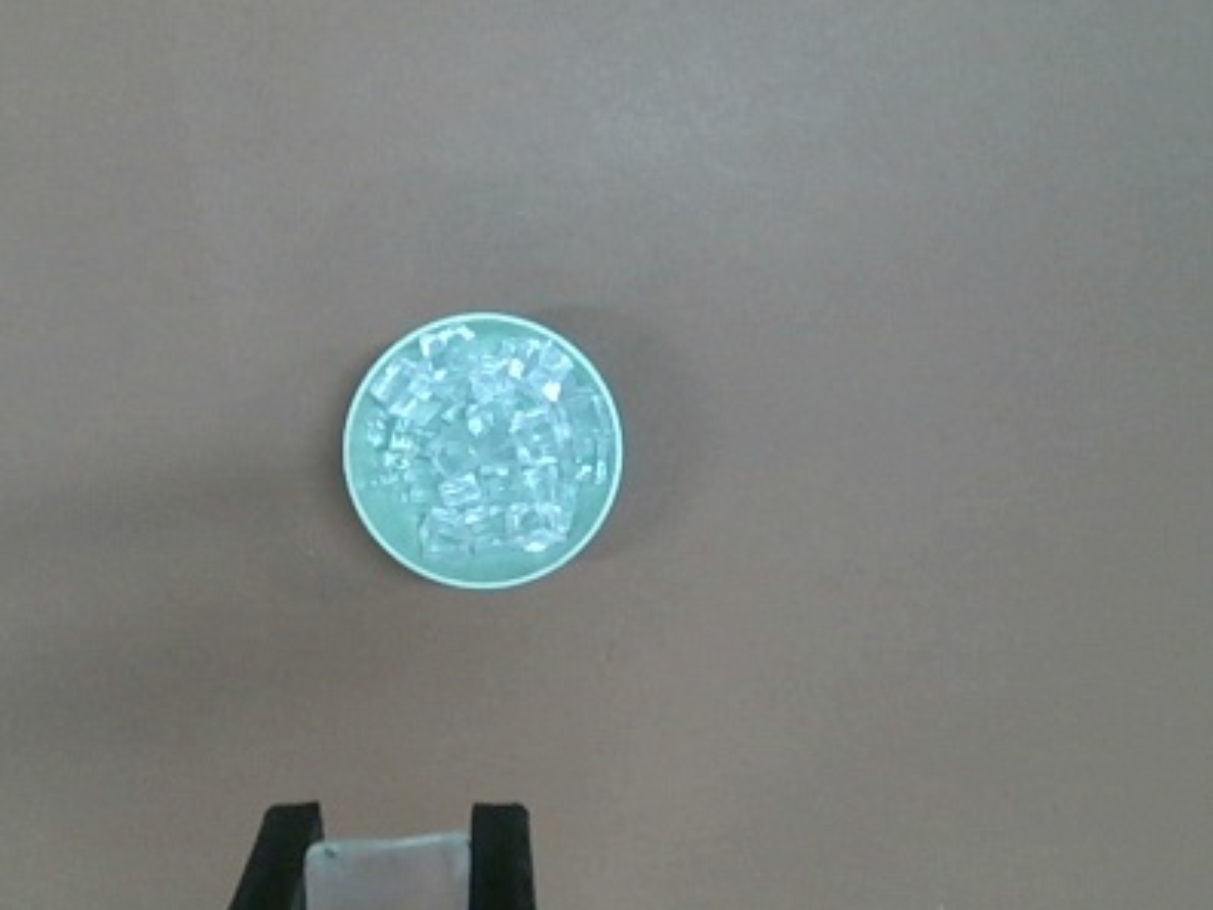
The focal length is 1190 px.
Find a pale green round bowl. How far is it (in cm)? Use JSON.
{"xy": [387, 516], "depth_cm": 58.6}
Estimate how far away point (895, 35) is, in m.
0.585
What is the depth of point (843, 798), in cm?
64.9
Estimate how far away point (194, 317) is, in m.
0.614
